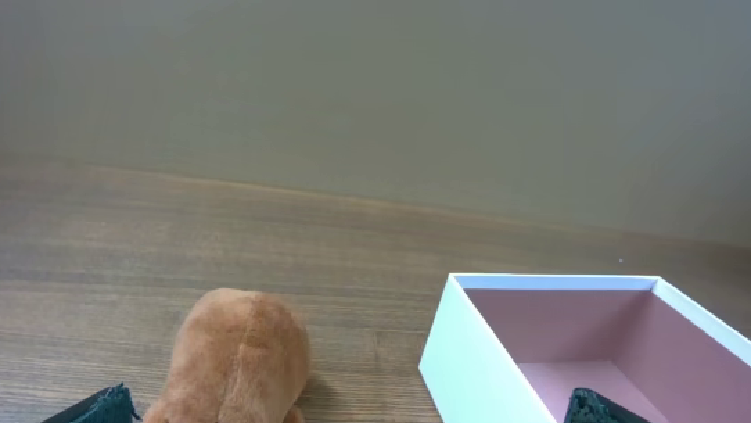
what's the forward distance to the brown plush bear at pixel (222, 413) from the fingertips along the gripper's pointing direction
The brown plush bear at pixel (222, 413) is 9.1 cm ahead.

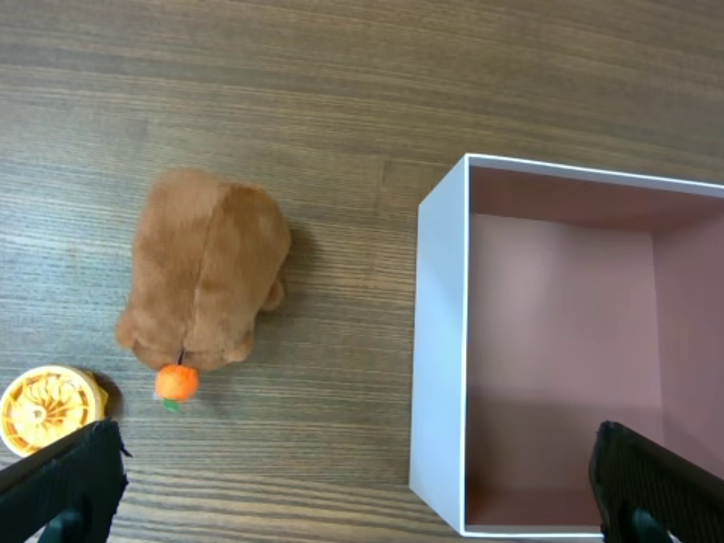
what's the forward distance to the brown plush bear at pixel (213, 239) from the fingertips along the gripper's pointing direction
The brown plush bear at pixel (213, 239) is 14.6 cm ahead.

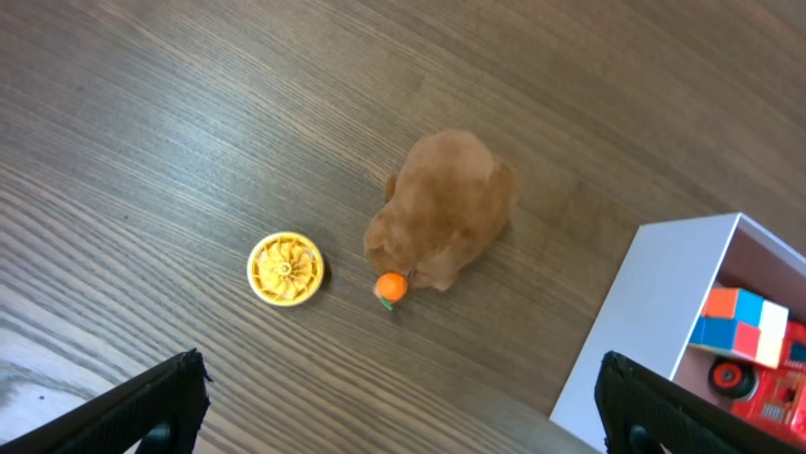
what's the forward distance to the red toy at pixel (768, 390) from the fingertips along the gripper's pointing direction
The red toy at pixel (768, 390) is 16.6 cm ahead.

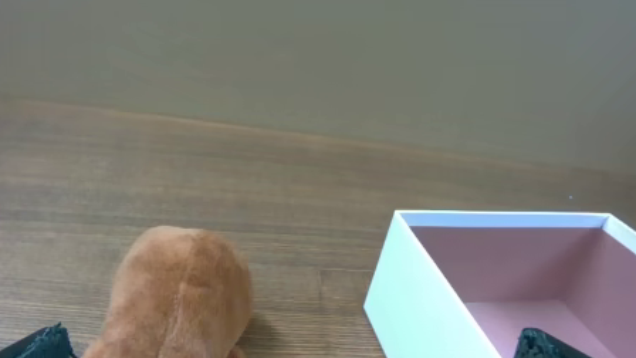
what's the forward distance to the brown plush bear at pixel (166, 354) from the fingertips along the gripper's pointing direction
The brown plush bear at pixel (166, 354) is 9.1 cm ahead.

